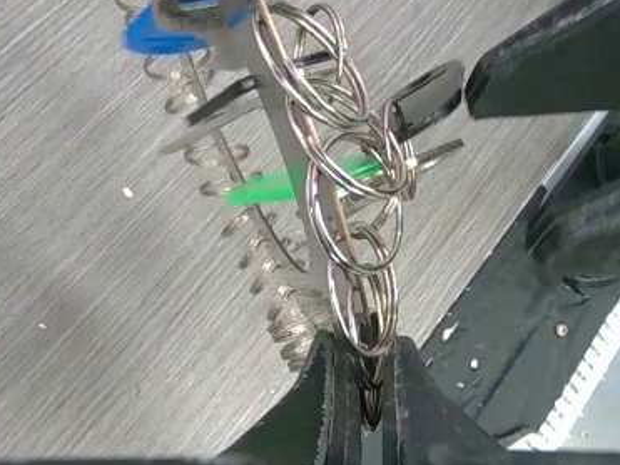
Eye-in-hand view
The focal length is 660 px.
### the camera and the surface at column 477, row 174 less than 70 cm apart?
yes

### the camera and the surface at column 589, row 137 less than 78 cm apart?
yes

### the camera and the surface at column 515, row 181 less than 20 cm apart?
no

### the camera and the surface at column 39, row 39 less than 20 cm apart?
no

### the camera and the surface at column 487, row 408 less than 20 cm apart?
no

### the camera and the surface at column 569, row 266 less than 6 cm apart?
no

